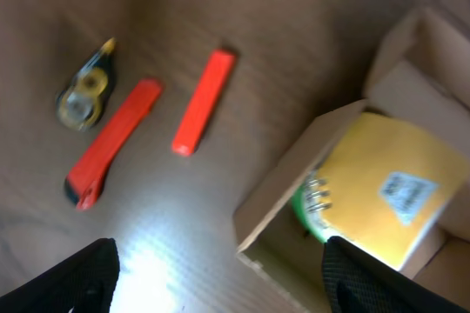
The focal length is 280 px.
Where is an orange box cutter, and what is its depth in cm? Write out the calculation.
Location: (87, 174)
Edge pixels: (73, 202), (146, 79)
Size in the image = √((146 - 73)² + (202 - 79)²) = 143 px
Real size ≈ 14.1 cm
Distance = focal length × real size / size in the image = 280 × 14.1 / 143 = 27.6 cm
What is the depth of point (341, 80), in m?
0.291
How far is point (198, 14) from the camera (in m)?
0.291
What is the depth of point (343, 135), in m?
0.195
